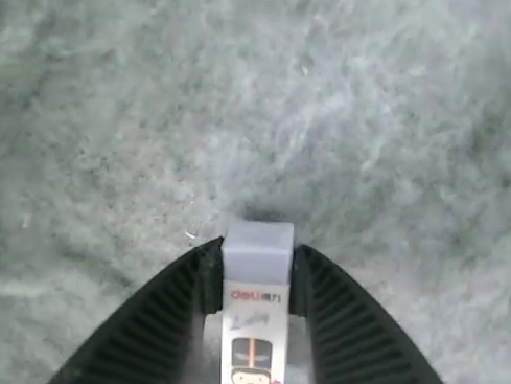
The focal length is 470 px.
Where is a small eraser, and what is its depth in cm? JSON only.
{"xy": [253, 333], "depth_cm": 12.5}
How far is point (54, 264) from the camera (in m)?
0.140
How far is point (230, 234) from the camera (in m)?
0.124
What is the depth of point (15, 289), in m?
0.143
